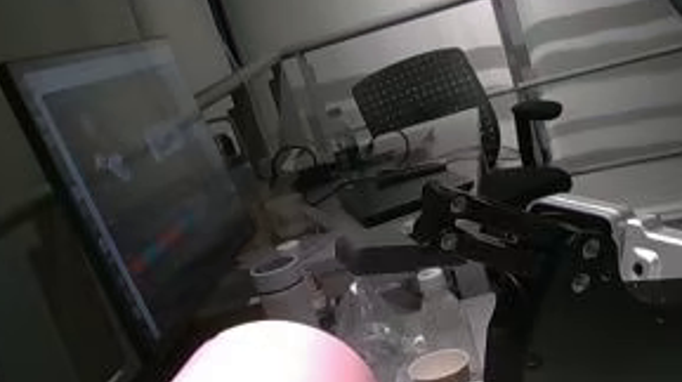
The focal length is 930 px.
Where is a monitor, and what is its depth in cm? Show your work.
Location: (112, 119)
Endpoints: (78, 53), (202, 300)
Size in pixels = sqrt((202 - 78)**2 + (300 - 53)**2) = 276 px
True size ~ 36.0 cm
Depth = focal length * true size / size in pixels = 930 * 36.0 / 276 = 121.3 cm
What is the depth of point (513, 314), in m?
0.277
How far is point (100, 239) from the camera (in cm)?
102.9
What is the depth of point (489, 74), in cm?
358.0
